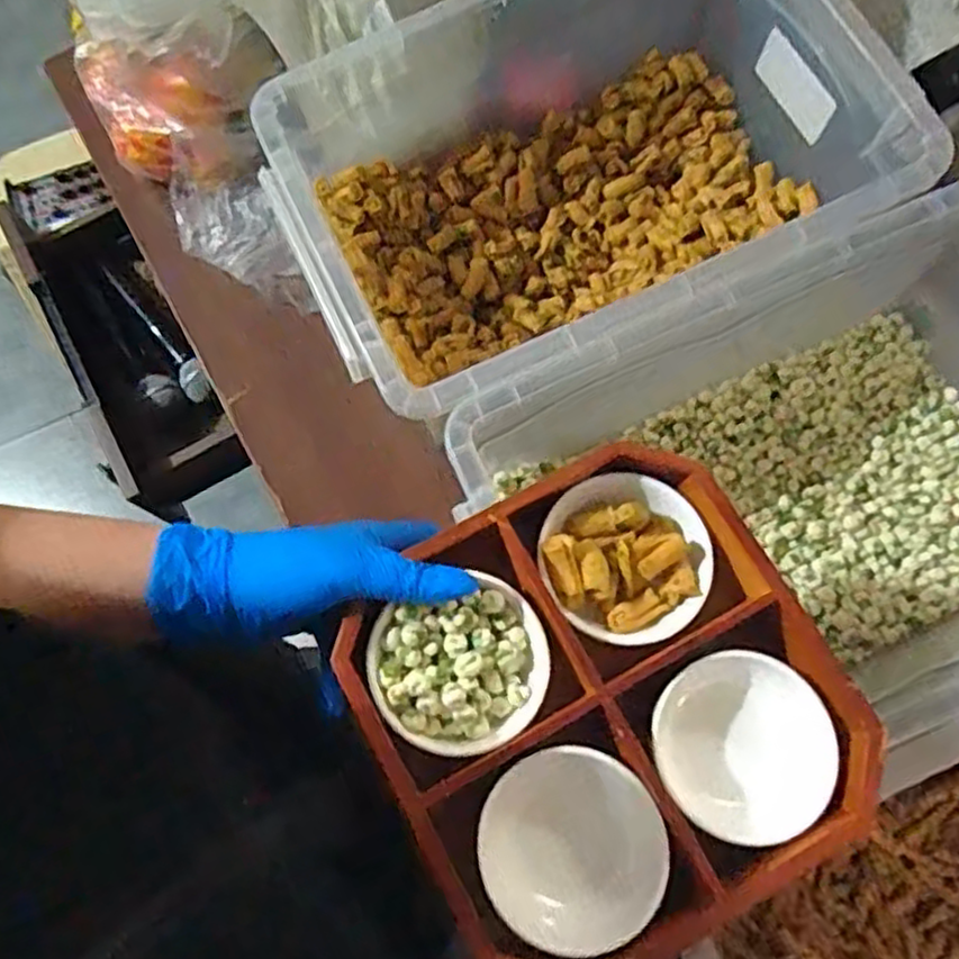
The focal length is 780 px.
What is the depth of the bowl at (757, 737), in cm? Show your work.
Opposite edges: (746, 649), (746, 849)
True size ≈ 9.4 cm
Size in pixels = 849 - 649 = 200 px
Distance = focal length · true size / size in pixels = 780 · 9.4 / 200 = 36.7 cm
